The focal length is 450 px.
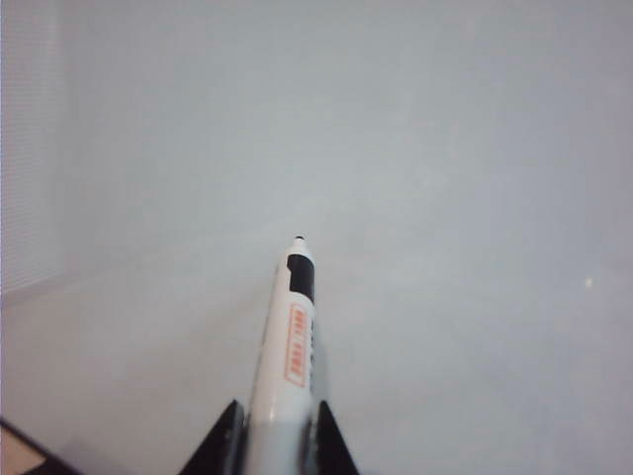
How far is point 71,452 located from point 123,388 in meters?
0.153

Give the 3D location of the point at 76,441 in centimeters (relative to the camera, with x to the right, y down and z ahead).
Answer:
(-27.6, 23.2, 50.8)

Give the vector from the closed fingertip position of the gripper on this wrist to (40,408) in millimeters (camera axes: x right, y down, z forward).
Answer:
(-322, 165, 433)

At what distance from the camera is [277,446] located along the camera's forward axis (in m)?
0.085

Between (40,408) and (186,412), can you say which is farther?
(40,408)

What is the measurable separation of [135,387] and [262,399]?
1.308 feet

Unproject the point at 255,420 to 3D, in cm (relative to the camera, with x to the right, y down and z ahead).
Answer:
(-1.4, 3.8, 9.2)

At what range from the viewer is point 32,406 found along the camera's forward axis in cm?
53.8

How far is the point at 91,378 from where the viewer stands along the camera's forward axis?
0.470 metres

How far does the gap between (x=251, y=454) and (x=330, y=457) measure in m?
0.016

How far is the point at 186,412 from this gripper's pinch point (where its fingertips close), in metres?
0.359

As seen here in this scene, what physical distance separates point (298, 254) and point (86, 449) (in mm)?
480

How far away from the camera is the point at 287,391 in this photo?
3.92 inches

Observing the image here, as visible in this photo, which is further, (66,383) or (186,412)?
(66,383)

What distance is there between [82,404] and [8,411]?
0.172m

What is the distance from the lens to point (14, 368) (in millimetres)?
536

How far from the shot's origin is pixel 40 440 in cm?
54.9

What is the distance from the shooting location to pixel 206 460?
0.079 meters

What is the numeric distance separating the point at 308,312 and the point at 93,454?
0.490 meters

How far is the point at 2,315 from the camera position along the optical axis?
1.800ft

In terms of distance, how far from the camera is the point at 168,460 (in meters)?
0.429

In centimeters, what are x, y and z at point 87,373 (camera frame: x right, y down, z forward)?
(-24.5, 14.4, 47.3)
